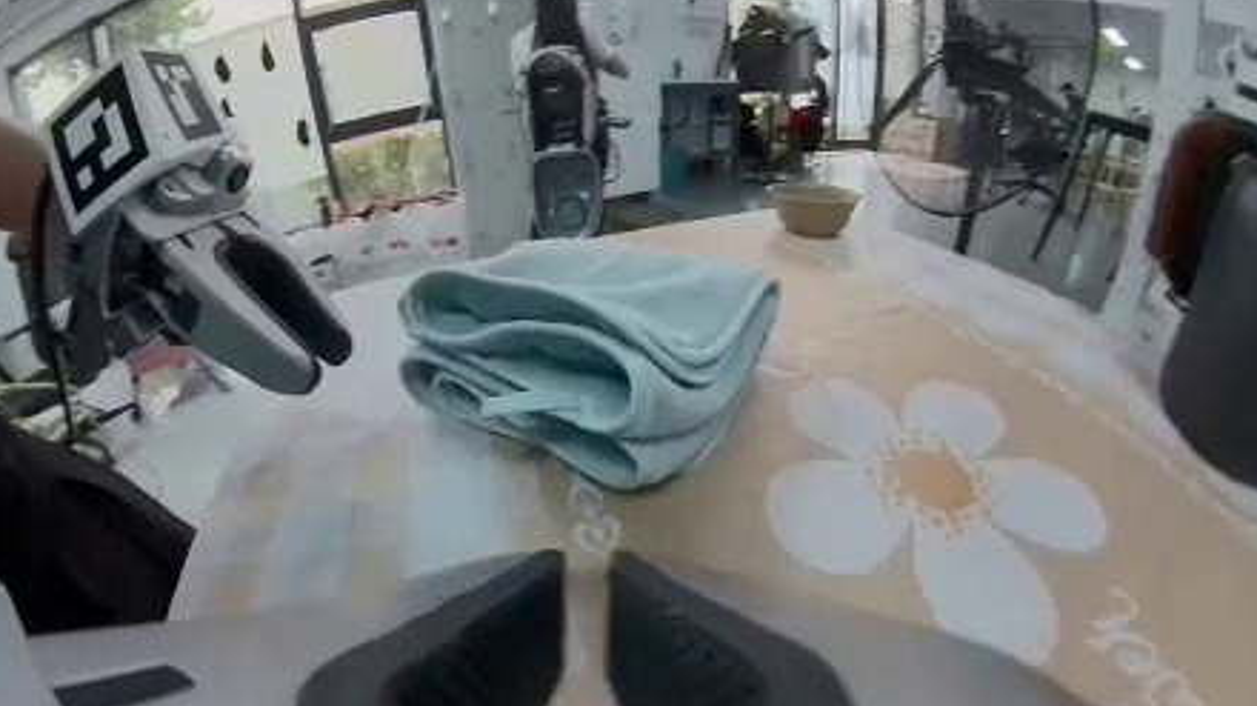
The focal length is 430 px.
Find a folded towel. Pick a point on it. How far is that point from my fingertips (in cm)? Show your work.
Where the fingertips would meet: pixel (563, 542), depth ≈ 10.7 cm
Folded towel: pixel (595, 355), depth ≈ 17.4 cm
Forward = object depth - fingertip depth = 17.4 - 10.7 = 6.7 cm
Right of the fingertips ≈ 0.9 cm
Down from the fingertips ≈ -4.7 cm
Total distance = √(forward² + right² + down²) = √(6.7² + 0.9² + (-4.7)²) = 8.2 cm
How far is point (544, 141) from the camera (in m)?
1.835
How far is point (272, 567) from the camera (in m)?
0.155
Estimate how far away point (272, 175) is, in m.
2.658
